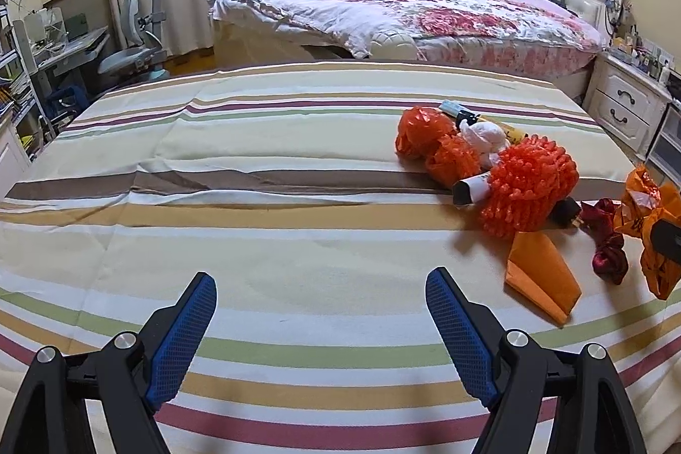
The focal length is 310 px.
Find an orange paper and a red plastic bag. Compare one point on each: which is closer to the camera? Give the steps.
Orange paper: at (537, 271), depth ≈ 14.6 cm
Red plastic bag: at (421, 127), depth ≈ 21.1 cm
Depths: 14.6 < 21.1
Answer: orange paper
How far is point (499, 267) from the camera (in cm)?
16.5
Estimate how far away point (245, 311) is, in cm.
15.5
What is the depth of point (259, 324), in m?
0.150
